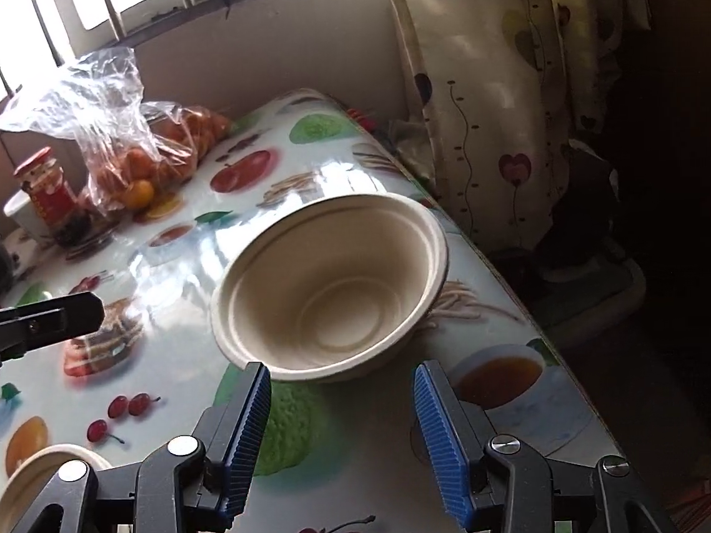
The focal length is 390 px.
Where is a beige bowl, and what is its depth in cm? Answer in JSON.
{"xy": [335, 285], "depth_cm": 24.9}
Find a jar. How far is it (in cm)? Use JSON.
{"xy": [40, 178], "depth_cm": 37.4}
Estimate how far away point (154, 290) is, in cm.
31.3
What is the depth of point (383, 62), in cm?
62.9
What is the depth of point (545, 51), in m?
0.358
